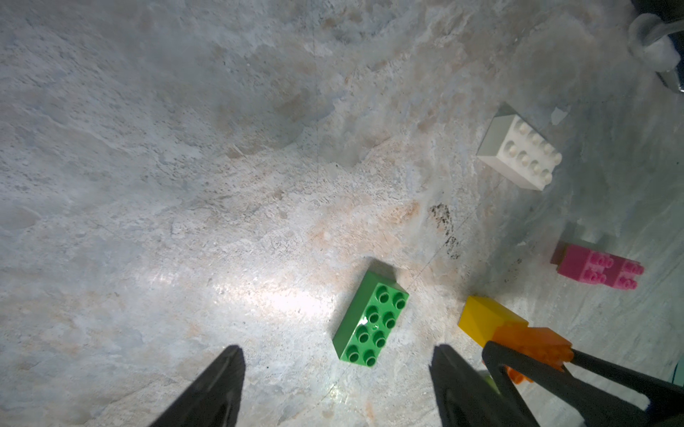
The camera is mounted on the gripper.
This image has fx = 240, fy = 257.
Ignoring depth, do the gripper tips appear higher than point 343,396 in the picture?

Yes.

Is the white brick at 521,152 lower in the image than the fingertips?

No.

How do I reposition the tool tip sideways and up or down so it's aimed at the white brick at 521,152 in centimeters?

Right: 14.2 centimetres and up: 4.7 centimetres.

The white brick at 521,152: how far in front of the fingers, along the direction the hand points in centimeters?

12.5 centimetres.

